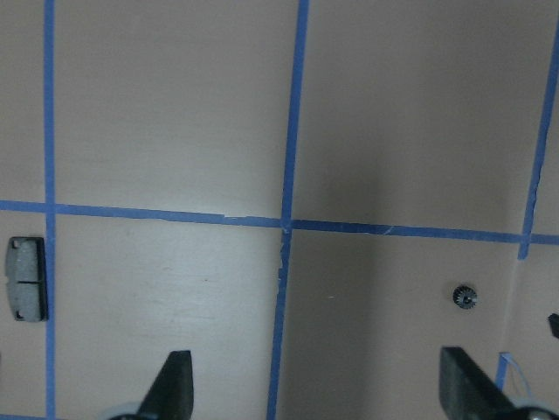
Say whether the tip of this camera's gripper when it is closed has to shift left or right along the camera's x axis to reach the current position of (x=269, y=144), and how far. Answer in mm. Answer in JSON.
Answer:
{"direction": "left", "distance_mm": 25}

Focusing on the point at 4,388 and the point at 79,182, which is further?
the point at 4,388

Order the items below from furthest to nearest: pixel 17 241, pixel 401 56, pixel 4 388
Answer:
pixel 4 388, pixel 17 241, pixel 401 56

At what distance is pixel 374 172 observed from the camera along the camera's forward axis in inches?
15.73

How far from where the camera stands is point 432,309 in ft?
1.380

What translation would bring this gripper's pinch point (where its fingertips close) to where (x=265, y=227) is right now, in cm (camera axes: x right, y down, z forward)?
(-2.9, -4.0, 24.8)

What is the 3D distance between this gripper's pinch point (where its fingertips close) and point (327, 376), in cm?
30.1

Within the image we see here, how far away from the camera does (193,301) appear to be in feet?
1.382

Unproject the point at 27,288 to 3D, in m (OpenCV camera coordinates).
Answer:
(-0.260, 0.080, 0.409)

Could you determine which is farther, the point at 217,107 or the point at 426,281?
the point at 426,281

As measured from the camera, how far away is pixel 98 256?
1.360 feet

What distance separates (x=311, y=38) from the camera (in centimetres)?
38.1

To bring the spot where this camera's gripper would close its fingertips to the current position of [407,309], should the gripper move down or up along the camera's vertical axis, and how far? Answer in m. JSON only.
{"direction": "down", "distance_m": 0.046}

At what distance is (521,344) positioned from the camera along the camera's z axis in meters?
0.426

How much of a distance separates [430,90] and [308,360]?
30.1 centimetres

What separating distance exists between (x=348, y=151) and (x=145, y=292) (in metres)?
0.253

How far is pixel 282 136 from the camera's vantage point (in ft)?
1.295

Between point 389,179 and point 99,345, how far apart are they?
349mm

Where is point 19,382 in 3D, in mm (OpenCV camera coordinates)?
(-287, 188, 436)

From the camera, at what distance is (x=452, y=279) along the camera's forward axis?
1.364ft

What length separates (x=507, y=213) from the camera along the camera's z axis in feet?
1.328

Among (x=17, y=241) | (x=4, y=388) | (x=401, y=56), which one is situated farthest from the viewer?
(x=4, y=388)

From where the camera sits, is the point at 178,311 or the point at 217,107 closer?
the point at 217,107

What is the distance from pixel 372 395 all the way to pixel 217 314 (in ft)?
0.618

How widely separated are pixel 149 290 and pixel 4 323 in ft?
0.529

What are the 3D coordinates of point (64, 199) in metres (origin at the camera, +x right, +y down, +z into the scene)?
(-0.220, -0.009, 0.406)

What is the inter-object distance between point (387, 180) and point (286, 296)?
0.156 metres
